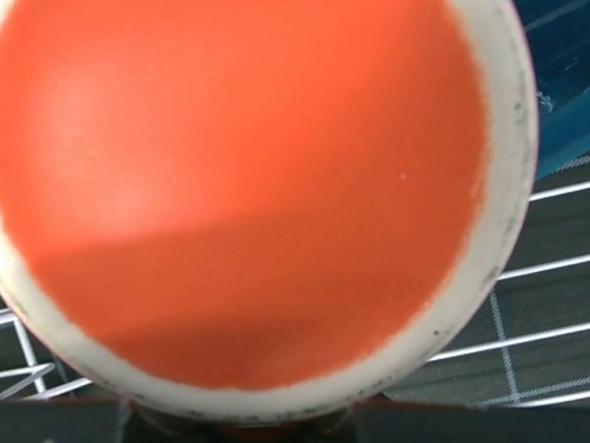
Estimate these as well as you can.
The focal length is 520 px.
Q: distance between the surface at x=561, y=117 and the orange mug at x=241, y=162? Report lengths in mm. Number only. 123
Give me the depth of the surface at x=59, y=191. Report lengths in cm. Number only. 5.3
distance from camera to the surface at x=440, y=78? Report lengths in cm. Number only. 5.6
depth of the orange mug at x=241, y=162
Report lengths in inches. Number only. 2.1
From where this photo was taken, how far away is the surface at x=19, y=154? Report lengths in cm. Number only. 5.3
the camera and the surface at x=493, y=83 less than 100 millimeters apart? Yep
